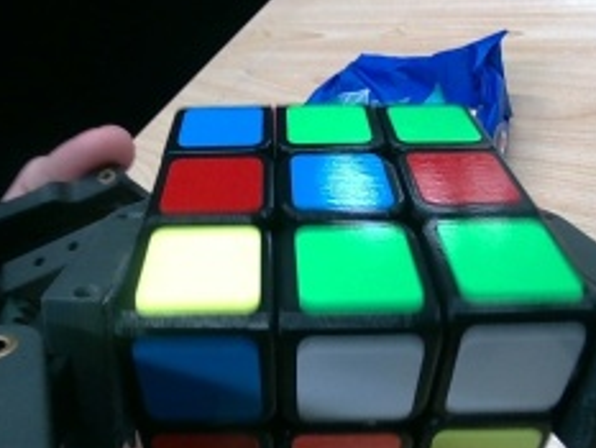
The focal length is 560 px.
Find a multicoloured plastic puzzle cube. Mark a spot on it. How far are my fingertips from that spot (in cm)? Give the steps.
Where the fingertips would meet: pixel (326, 237), depth ≈ 11.2 cm
Multicoloured plastic puzzle cube: pixel (356, 313), depth ≈ 6.6 cm
Forward = object depth − fingertip depth = 6.6 − 11.2 = -4.6 cm
Right of the fingertips ≈ 0.0 cm
Down from the fingertips ≈ 0.6 cm
Total distance = √(forward² + right² + down²) = √((-4.6)² + 0.0² + 0.6²) = 4.6 cm
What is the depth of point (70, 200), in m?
0.154
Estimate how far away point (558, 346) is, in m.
0.070
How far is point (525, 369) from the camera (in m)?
0.072
